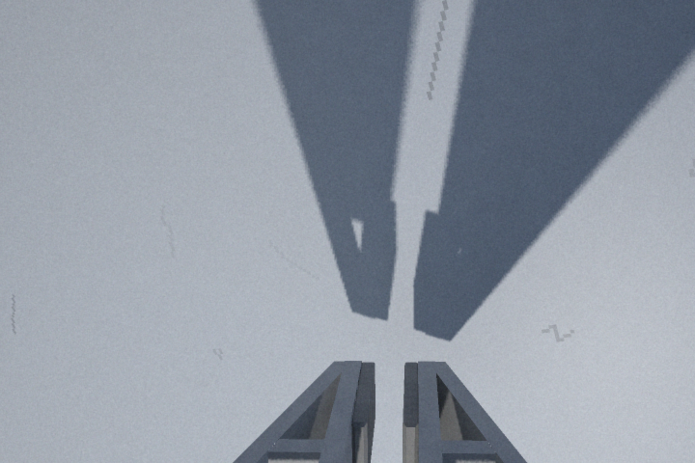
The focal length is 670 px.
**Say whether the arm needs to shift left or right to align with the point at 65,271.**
Left.

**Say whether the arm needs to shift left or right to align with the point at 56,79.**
Left.

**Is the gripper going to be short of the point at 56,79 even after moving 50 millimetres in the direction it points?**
No.

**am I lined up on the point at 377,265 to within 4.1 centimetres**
Yes.

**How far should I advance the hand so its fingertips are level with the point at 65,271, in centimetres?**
About 3.3 centimetres.

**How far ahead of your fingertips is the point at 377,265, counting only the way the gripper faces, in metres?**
About 0.012 metres.

